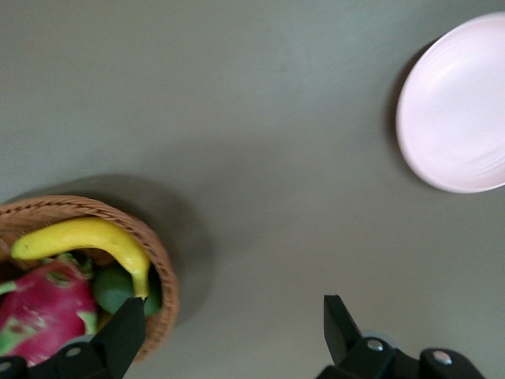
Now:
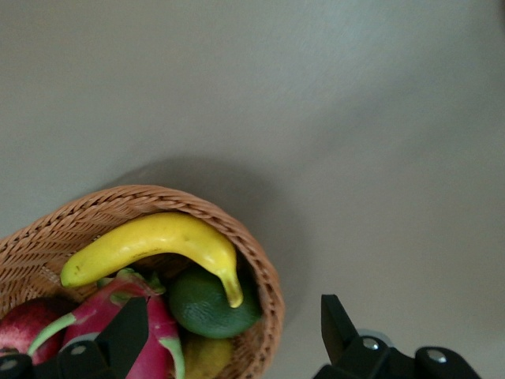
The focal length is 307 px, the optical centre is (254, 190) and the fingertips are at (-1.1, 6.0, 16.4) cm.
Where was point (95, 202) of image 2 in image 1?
[48, 203]
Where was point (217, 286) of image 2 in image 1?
[131, 281]
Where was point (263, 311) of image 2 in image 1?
[162, 305]
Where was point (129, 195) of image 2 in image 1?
[75, 204]
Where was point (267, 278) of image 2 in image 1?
[168, 283]
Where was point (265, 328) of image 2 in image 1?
[160, 318]
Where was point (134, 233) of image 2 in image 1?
[75, 229]
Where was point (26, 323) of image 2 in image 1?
out of view
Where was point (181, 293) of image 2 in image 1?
[103, 281]
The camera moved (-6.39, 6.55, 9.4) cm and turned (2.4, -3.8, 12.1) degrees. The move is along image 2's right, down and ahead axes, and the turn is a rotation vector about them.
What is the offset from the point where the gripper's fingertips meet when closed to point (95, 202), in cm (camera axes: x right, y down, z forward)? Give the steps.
Same point in image 1: (48, 203)
Lens distortion: small
Without the rotation = (48, 203) rotated by (-2.4, 3.8, -12.1) degrees = (83, 254)
Shift in y = 254 − 202 = 52 px
Pixels from centre = 254 − 190 = 64 px
Depth = (focal length × move down − pixels from centre × move ahead) / shift = (307 × 6.55 − 64 × 9.4) / 52 = (2010.85 − 601.6) / 52 = 1409.25 / 52 = 27.1 cm
Right of the camera ≈ -14.2 cm
Down from the camera ≈ 1.0 cm
Offset = (right, down, depth) − fingertips = (-14.2, 1.0, 27.1) − (-1.1, 6.0, 16.4) = (-13.1, -5.0, 10.7) cm
Between the fingers? no
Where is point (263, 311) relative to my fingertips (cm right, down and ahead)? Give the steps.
Same point in image 1: (162, 305)
Lens distortion: small
Without the rotation = (162, 305) rotated by (-2.4, 3.8, -12.1) degrees = (210, 333)
Shift in x = 210 − 263 = -53 px
Pixels from centre = 210 − 254 = -44 px
Depth = (focal length × move right − pixels from centre × move ahead) / shift = (307 × (-6.39) − (-44) × 9.4) / (-53) = (-1961.73 − (-413.6)) / (-53) = -1548.13 / (-53) = 29.2 cm
Right of the camera = (x − centre x) × depth / focal length = (263 − 254) × 29.2 / 307 = 0.9 cm
Down from the camera = (y − centre y) × depth / focal length = (311 − 190) × 29.2 / 307 = 11.5 cm
Offset = (right, down, depth) − fingertips = (0.9, 11.5, 29.2) − (-1.1, 6.0, 16.4) = (2.0, 5.5, 12.8) cm
Between the fingers? no
